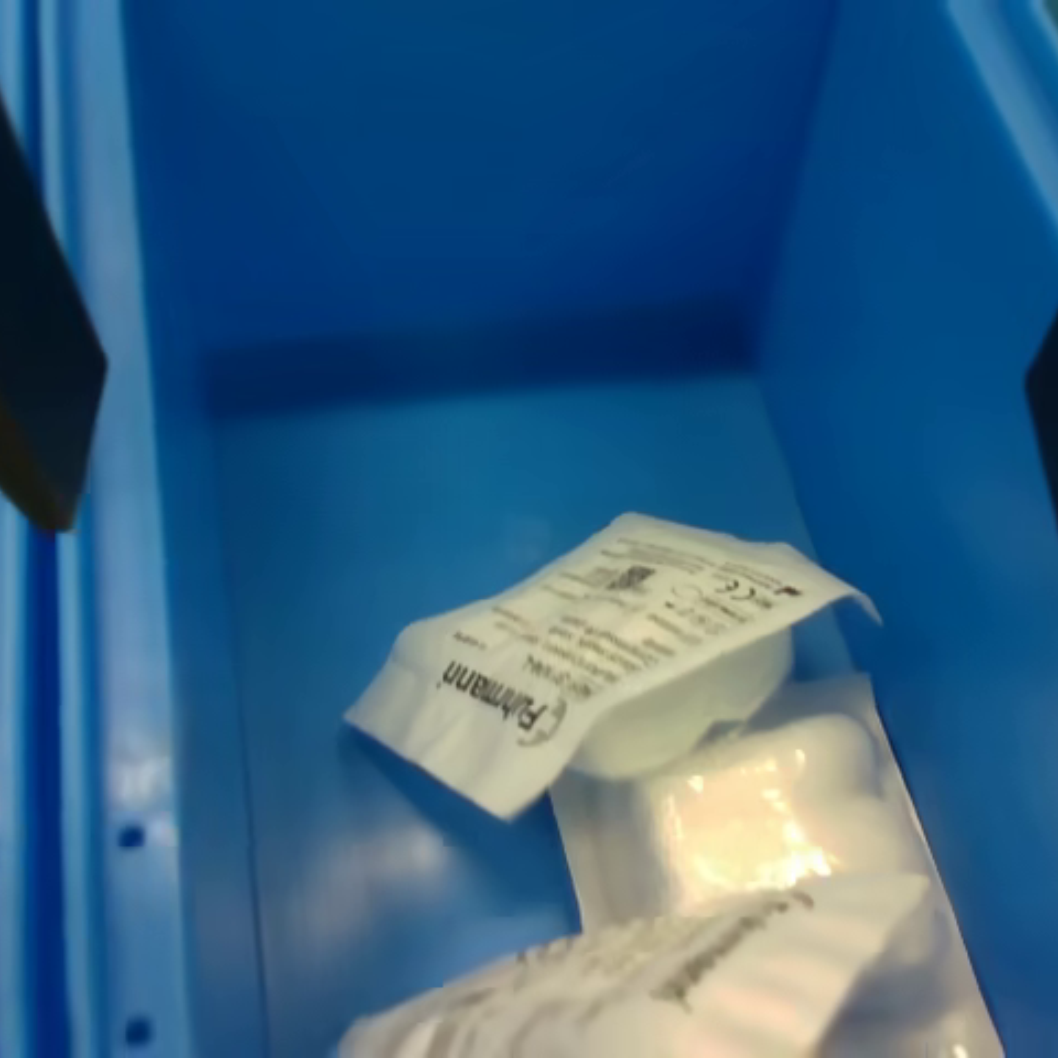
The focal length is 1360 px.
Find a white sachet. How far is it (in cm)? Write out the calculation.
Position in the image: (653, 616)
Endpoints: (408, 760), (802, 557)
Apparent span = sqrt((802 - 408)^2 + (760 - 557)^2) = 443 px
Real span ≈ 8.4 cm
Depth = focal length * real span / apparent span = 1360 * 8.4 / 443 = 25.8 cm
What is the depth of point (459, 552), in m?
0.299
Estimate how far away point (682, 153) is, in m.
0.285
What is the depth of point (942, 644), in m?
0.250
